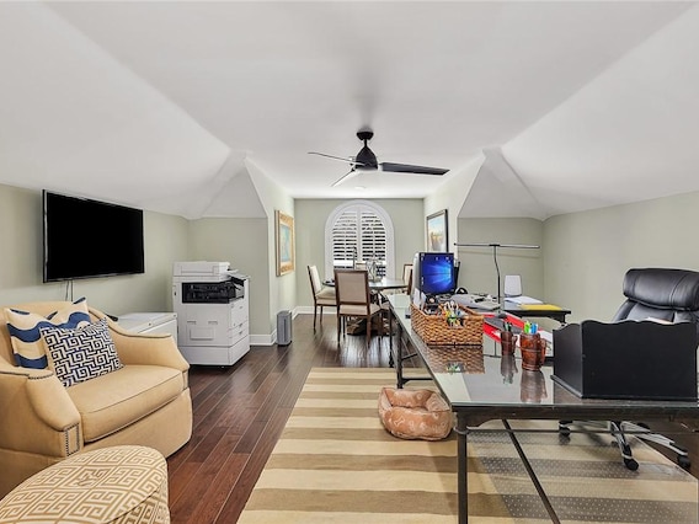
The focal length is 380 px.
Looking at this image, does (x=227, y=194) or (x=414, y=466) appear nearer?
(x=414, y=466)

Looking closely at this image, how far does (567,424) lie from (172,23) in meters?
3.20

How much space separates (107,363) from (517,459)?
2514mm

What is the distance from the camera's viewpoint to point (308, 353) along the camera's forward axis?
15.1 feet

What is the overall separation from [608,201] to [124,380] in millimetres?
4063

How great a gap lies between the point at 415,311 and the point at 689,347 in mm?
1276

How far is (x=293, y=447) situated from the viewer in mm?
2367

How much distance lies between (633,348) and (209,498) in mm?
1988

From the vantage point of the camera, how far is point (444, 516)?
1714 mm

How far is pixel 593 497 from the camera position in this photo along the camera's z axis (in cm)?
182

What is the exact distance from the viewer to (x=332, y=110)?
277 cm

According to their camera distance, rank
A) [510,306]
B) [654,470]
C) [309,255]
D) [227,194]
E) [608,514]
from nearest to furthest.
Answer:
[608,514]
[654,470]
[510,306]
[227,194]
[309,255]

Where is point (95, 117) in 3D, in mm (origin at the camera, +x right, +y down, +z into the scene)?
(-1548, -884, 2394)

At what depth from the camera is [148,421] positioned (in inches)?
87.3

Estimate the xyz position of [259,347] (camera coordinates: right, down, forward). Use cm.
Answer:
(-115, 110, 494)

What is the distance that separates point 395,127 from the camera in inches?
124

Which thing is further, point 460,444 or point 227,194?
point 227,194

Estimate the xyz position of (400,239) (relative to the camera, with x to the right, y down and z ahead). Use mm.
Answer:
(993, -438, 7302)

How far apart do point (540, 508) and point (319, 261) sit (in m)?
5.93

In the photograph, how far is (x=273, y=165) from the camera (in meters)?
4.52

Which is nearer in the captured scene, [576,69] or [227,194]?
[576,69]

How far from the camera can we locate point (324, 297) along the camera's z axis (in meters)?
5.90

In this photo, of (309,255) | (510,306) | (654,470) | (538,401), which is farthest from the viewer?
(309,255)
